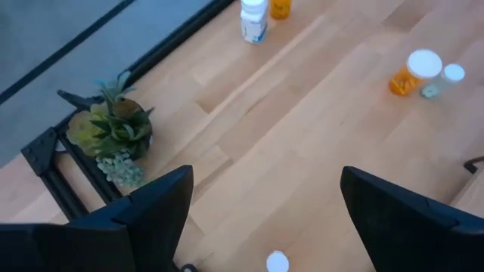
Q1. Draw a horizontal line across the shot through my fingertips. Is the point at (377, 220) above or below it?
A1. Below.

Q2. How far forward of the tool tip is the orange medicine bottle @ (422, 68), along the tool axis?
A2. 26.3 cm.

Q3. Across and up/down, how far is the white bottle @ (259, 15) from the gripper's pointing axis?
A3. 1.4 cm right / 10.8 cm up.

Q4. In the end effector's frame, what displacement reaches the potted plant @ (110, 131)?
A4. 18.9 cm left / 4.7 cm down / 20.9 cm forward.

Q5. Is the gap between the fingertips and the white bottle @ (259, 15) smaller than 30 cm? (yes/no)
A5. No.

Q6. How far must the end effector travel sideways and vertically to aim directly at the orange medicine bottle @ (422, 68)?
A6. 24.3 cm right / 3.1 cm up.

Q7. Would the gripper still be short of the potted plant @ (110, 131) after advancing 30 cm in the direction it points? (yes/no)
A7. No.

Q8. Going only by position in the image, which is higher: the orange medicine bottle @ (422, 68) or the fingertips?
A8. The orange medicine bottle @ (422, 68).

